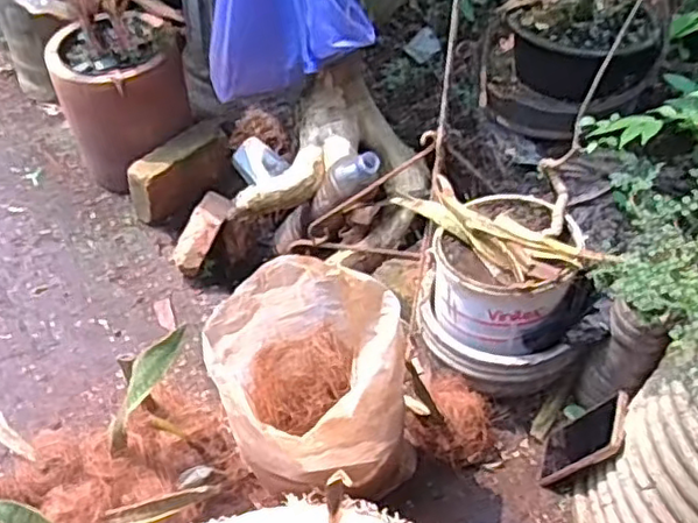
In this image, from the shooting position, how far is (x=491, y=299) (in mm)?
899

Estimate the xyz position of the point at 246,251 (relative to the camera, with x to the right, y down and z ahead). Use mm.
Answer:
(-188, -10, 1307)

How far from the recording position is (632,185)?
83.2 centimetres

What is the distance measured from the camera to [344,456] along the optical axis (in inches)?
29.03

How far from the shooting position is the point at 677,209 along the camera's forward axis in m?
0.78

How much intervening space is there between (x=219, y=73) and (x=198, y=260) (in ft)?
0.97

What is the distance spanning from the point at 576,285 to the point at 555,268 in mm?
54

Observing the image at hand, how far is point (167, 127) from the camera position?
4.296 feet

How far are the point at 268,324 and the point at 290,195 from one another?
44.4cm

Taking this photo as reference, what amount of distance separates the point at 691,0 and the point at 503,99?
583 millimetres

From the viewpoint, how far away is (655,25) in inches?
48.77

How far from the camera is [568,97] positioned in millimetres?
1196

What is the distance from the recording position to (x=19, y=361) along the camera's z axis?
41.93 inches

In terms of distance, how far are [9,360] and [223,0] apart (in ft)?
2.07

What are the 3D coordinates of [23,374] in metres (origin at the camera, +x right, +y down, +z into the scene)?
(-0.494, 0.175, 1.045)

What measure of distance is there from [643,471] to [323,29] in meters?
0.72

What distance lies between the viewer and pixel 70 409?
998 millimetres

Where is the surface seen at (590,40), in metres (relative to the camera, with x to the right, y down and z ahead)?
(0.366, -0.324, 1.188)
